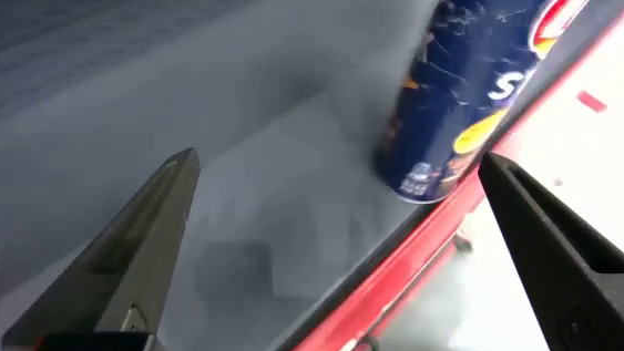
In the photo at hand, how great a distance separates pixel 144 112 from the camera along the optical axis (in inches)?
12.73

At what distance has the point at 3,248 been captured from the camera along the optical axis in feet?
0.820

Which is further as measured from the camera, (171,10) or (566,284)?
(171,10)

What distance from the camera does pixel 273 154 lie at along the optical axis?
30.1 centimetres

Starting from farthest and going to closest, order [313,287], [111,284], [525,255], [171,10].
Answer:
[171,10]
[313,287]
[525,255]
[111,284]

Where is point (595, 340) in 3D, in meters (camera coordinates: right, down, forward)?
(0.059, 0.034, 0.075)

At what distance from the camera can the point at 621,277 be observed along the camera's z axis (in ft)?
0.254

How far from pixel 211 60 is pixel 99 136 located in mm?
127

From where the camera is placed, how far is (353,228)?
0.869 ft

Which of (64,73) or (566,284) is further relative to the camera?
(64,73)

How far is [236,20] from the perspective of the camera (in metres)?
0.400

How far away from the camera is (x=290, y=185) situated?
28.5 cm

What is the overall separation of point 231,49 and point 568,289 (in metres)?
0.358

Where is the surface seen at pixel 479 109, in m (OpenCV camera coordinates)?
(0.092, -0.036, 0.199)

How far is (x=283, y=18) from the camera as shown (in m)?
0.404

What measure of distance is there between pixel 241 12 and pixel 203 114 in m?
0.154

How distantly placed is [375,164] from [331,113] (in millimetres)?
65

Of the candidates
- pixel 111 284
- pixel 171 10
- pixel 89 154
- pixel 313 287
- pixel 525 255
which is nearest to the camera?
pixel 111 284

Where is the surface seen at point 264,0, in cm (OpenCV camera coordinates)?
(-5.5, -20.0, 41.8)

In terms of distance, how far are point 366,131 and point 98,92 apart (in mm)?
247

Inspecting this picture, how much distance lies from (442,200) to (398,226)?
0.151ft

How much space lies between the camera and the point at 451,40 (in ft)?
0.587

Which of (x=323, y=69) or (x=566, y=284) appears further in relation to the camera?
(x=323, y=69)
